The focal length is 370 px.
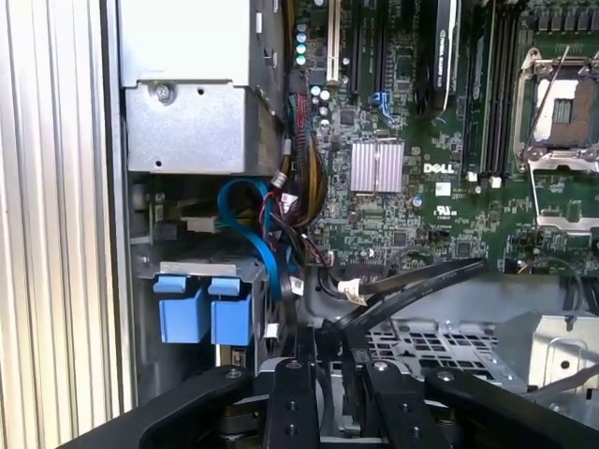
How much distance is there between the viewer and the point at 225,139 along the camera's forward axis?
0.615ft

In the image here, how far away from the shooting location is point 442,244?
332 millimetres

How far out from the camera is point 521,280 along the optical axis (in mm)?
343

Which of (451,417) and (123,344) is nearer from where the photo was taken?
(451,417)

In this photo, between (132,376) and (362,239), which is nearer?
(132,376)

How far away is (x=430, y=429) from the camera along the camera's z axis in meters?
0.077

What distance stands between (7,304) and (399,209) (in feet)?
1.361

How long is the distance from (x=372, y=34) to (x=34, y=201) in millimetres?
364

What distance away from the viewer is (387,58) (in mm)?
312

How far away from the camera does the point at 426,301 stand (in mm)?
352

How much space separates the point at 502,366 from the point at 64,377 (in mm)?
430

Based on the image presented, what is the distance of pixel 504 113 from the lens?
30.4 centimetres

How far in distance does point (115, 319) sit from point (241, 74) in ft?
0.481

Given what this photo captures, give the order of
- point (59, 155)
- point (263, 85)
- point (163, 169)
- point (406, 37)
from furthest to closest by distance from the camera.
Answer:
point (59, 155) > point (406, 37) > point (263, 85) > point (163, 169)

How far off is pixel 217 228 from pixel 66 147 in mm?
214

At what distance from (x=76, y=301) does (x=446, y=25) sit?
0.416 m

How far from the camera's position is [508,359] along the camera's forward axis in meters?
0.286

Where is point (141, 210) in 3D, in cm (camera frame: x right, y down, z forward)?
(-9.1, -1.0, 21.3)

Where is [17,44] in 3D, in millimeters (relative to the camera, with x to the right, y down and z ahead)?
(-273, -178, 353)

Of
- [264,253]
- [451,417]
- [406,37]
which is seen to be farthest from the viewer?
[406,37]

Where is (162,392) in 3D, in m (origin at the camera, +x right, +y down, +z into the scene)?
(-0.096, 0.114, 0.255)

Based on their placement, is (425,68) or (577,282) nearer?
(425,68)

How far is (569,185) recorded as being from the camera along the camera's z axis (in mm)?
317
